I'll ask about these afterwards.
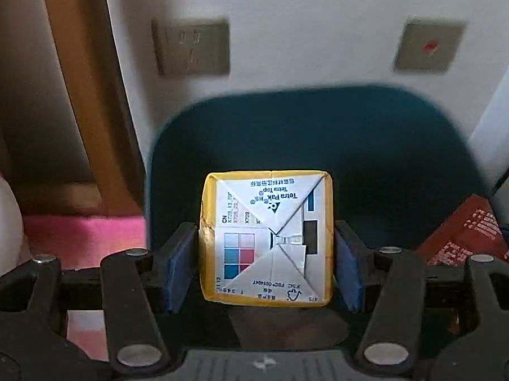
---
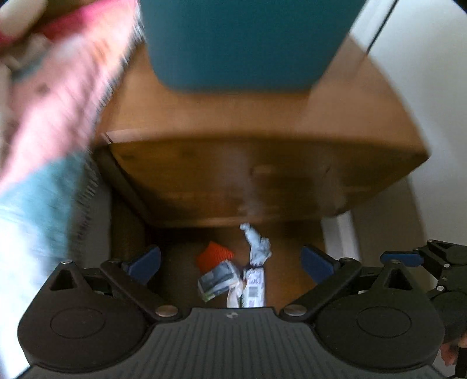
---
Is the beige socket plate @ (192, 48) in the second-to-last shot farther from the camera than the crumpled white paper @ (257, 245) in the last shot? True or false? false
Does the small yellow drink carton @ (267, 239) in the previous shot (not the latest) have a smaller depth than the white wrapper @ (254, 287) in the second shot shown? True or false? true
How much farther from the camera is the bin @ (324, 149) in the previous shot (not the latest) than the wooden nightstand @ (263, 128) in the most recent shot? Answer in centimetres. 13.4 cm
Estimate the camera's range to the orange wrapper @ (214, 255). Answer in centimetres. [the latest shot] approximately 57.7 cm
